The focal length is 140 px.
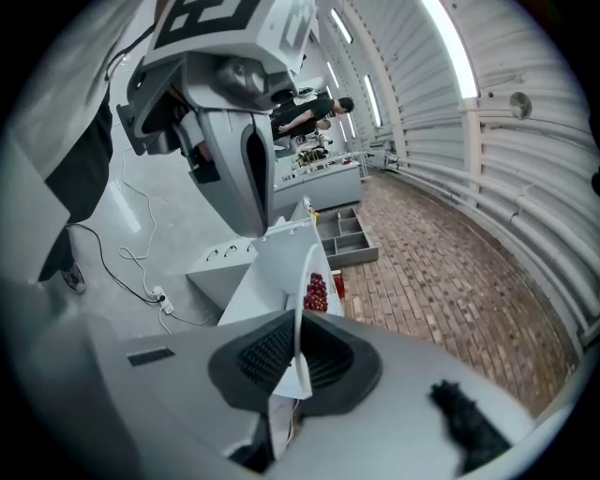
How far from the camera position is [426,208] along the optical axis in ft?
4.414

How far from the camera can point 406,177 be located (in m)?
2.159

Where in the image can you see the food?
(315,293)

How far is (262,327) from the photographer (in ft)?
0.240

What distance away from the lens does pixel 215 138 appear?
0.062m

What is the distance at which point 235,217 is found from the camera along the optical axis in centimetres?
10.9

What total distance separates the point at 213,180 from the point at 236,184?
1.6cm

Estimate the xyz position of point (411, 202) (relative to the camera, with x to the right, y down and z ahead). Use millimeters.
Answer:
(1446, -494, 1570)

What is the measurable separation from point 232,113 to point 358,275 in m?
1.108

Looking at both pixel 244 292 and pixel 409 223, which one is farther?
pixel 409 223

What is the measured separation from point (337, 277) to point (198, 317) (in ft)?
3.255

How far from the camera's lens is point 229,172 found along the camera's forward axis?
78 millimetres

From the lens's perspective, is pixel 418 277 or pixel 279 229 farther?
pixel 418 277

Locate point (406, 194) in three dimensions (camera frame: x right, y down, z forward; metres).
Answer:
(1.574, -0.675, 1.796)

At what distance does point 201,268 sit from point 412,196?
2522 millimetres

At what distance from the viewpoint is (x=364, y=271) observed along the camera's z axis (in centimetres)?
101.2

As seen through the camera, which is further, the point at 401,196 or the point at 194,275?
the point at 401,196

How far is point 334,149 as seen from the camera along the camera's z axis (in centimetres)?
529.7
